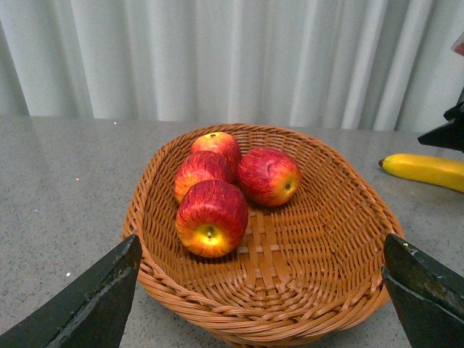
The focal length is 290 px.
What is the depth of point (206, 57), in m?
0.623
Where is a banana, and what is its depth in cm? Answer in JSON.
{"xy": [428, 172], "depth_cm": 43.3}
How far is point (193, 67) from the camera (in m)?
0.632
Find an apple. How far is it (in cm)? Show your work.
Location: (212, 218)
Edges: (198, 254), (226, 182)
Span in pixels = √((226 - 198)² + (254 - 182)²) = 77 px
Physical span ≈ 7.0 cm
Distance = focal length × physical span / span in pixels = 290 × 7.0 / 77 = 26.4 cm
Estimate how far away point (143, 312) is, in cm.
23.9
